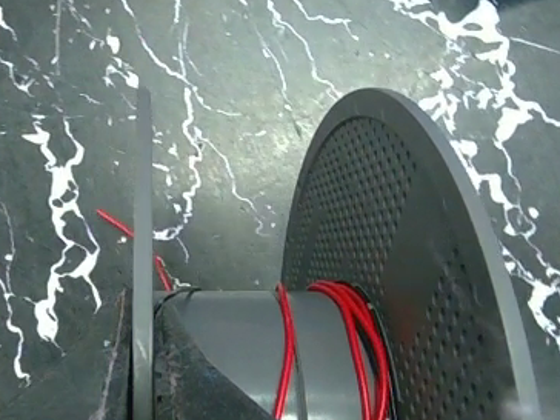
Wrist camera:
Input: How far is the spot at (73, 394) from where the picture was taken? [centimeters]
Output: Maybe 8.5 cm.
Input: How far is the spot at (116, 25) from where the picture was taken? [centimeters]
Output: Maybe 33.9 cm.
Input: How far is the spot at (246, 402) from where the picture was taken? [centimeters]
Output: Maybe 8.8 cm.
Input: How far is the spot at (268, 16) from where the picture was taken? [centimeters]
Output: Maybe 34.4 cm.
Input: How far is the spot at (237, 96) from where the picture was taken? [centimeters]
Output: Maybe 34.0 cm.
Input: How far is the spot at (130, 210) from where the picture was taken? [centimeters]
Output: Maybe 33.4 cm.
Input: Give the 3D distance separating the spot at (268, 16) and the spot at (102, 76). [centimeters]
Output: Straight line: 9.0 cm.
